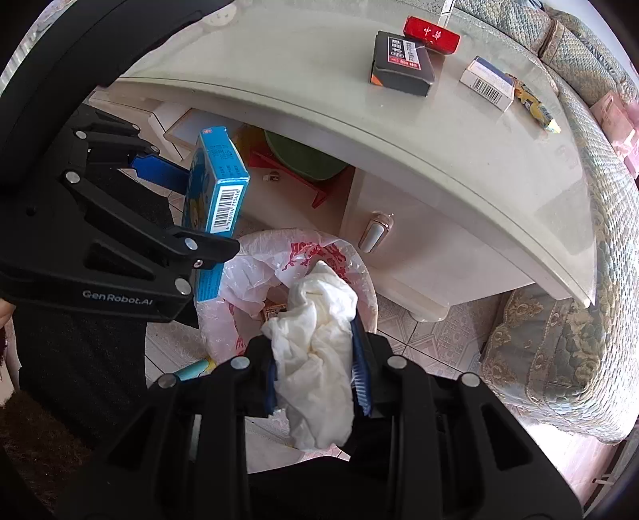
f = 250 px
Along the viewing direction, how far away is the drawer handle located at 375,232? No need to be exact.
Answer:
roughly 32 cm
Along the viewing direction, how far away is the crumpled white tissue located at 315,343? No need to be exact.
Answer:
roughly 9 cm
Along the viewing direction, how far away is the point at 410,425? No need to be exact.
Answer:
roughly 5 cm
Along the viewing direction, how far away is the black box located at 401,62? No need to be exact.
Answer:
roughly 14 cm
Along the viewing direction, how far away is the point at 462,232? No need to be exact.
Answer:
roughly 24 cm
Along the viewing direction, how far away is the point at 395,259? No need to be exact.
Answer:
roughly 39 cm
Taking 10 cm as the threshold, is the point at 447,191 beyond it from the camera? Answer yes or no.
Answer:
yes
